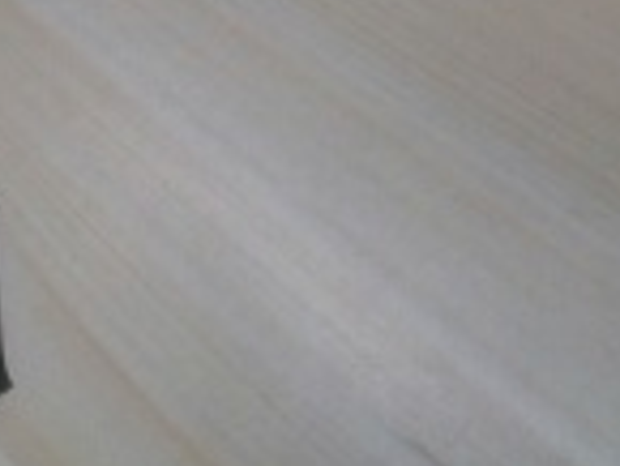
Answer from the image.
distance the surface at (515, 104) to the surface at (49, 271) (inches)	3.5
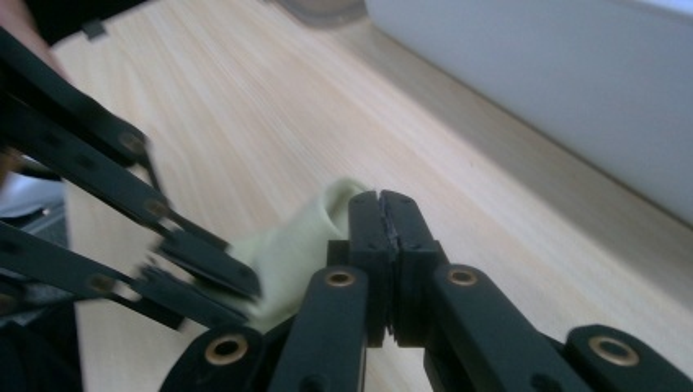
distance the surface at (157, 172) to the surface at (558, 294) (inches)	9.0
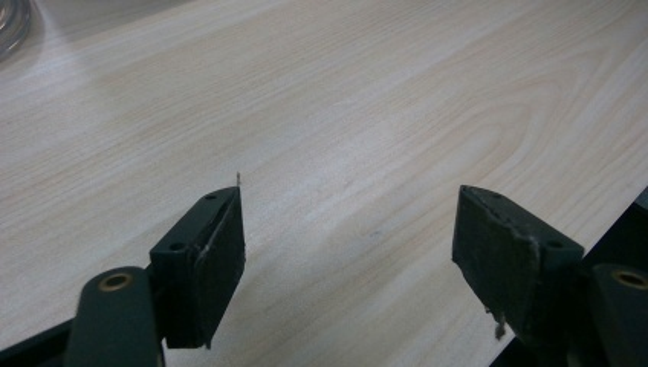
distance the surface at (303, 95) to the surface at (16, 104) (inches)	4.8
